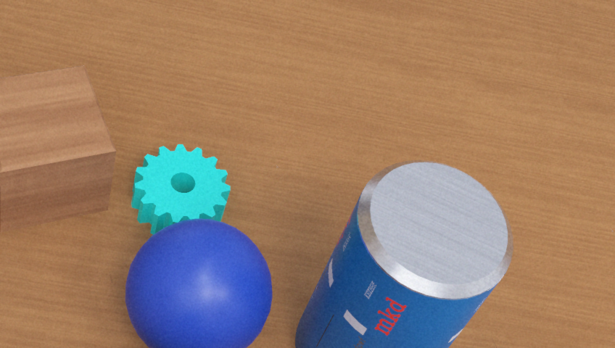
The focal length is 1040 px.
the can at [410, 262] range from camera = 40.1 cm
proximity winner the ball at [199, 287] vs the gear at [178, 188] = the ball
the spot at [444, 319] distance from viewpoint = 41.5 cm
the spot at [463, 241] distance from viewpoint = 41.3 cm
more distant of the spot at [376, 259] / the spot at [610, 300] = the spot at [610, 300]
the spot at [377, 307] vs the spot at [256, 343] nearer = the spot at [377, 307]
